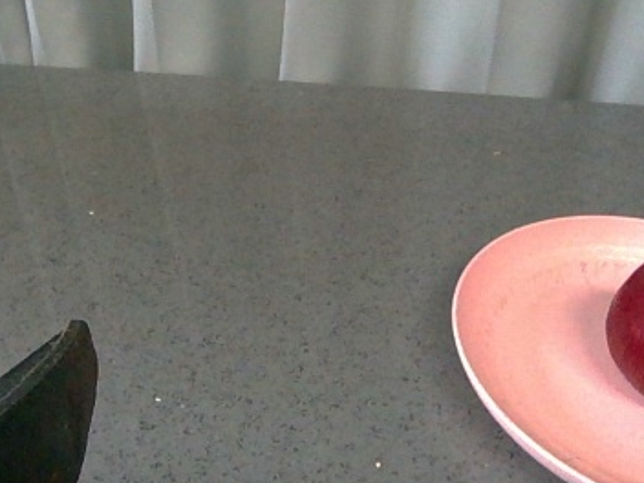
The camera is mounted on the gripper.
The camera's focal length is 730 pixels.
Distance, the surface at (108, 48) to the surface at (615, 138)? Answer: About 51.6 cm
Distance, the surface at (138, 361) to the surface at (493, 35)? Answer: About 45.3 cm
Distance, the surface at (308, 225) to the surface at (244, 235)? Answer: About 4.6 cm
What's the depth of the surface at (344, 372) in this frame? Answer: About 40.7 cm
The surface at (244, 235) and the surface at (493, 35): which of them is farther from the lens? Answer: The surface at (493, 35)
